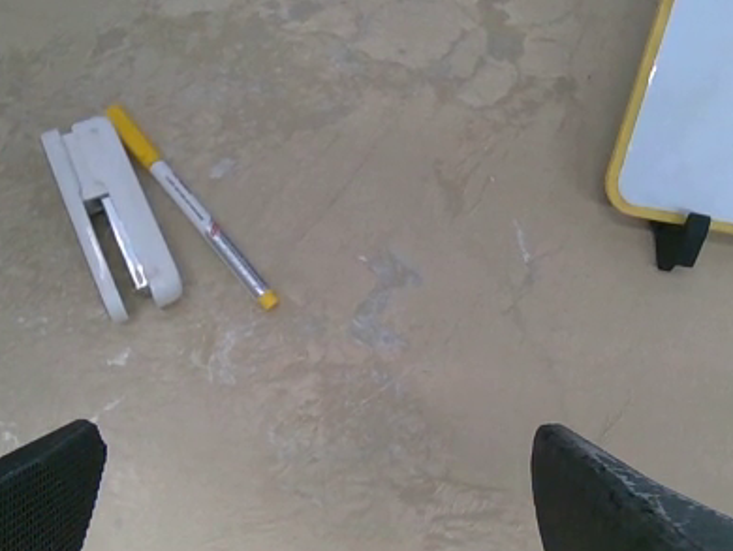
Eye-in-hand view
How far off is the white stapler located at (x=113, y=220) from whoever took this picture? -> Approximately 37 centimeters.
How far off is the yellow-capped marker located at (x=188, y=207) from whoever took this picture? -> Approximately 40 centimeters.
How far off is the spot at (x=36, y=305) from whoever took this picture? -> Approximately 38 centimeters.
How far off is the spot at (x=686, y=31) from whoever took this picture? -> Approximately 40 centimeters.
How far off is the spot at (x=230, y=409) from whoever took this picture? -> Approximately 38 centimeters.
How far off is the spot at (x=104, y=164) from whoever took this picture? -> Approximately 38 centimeters.
